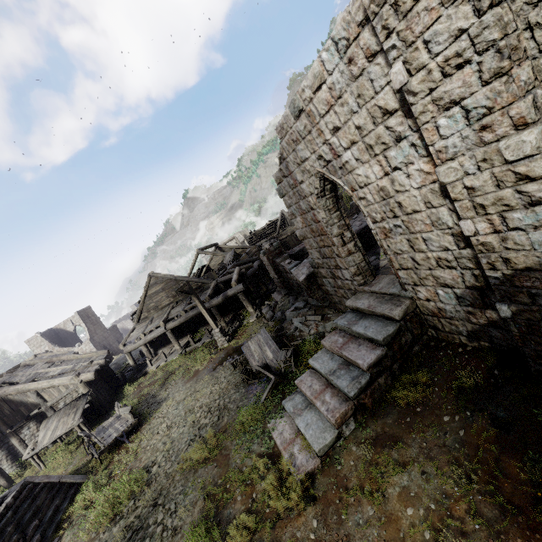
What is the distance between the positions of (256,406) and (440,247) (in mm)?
7774

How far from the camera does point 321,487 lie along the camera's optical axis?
241 inches

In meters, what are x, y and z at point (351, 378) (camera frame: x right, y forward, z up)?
(2.11, 7.15, -2.85)

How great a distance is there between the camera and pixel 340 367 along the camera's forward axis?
7785mm

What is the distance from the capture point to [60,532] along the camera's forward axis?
9148 mm

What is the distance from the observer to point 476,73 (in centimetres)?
330

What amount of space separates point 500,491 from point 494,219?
4235 millimetres

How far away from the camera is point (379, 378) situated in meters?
7.06

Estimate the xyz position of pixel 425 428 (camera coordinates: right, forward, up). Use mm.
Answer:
(3237, 5676, -3308)

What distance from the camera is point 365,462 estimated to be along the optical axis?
5949 mm

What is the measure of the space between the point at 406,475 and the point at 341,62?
8059 millimetres

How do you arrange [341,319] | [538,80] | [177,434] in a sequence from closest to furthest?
1. [538,80]
2. [341,319]
3. [177,434]

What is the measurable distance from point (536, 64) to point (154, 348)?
26148mm

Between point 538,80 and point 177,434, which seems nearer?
point 538,80

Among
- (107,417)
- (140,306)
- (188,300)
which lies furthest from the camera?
(140,306)

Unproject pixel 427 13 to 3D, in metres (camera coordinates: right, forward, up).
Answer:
(1.95, 3.38, 3.20)

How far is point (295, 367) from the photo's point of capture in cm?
1065

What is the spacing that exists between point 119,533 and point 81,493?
15.5 feet

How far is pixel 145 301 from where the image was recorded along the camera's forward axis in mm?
23062

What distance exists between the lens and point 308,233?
414 inches

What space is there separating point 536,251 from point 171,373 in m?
19.2

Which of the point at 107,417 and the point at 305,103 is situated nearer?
the point at 305,103

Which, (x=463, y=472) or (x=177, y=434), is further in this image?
(x=177, y=434)
